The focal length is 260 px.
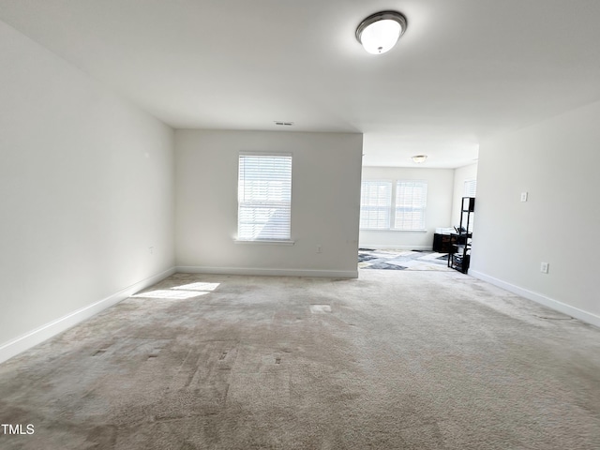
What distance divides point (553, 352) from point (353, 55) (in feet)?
10.00

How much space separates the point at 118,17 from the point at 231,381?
2.58 meters

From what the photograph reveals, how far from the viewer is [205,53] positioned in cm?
216

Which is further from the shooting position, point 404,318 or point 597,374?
point 404,318

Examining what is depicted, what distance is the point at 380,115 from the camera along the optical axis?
3.49 metres

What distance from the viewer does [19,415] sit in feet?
4.70

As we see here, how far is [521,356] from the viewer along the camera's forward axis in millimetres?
2166

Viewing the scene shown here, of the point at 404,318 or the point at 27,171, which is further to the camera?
the point at 404,318

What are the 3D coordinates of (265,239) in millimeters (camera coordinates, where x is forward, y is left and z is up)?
(4555, 601, -255)

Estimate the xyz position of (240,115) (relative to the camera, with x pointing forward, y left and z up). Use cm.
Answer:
(366, 84, 154)

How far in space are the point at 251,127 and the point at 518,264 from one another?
461cm

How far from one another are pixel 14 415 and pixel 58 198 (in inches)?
66.6

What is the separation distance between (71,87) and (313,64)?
2.27 meters

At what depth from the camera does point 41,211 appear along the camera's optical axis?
7.18ft

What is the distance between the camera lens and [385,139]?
4.73 m

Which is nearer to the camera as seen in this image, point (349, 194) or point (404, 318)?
point (404, 318)

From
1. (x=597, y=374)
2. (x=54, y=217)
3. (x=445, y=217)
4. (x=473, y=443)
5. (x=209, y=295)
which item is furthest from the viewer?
(x=445, y=217)

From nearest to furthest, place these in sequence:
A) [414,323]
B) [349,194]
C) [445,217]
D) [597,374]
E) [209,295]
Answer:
[597,374] < [414,323] < [209,295] < [349,194] < [445,217]

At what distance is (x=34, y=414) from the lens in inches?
56.9

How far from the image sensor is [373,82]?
2.55 m

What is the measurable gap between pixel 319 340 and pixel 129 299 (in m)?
2.48

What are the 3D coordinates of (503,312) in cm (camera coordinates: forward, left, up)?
(313, -246, -106)

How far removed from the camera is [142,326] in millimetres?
2523
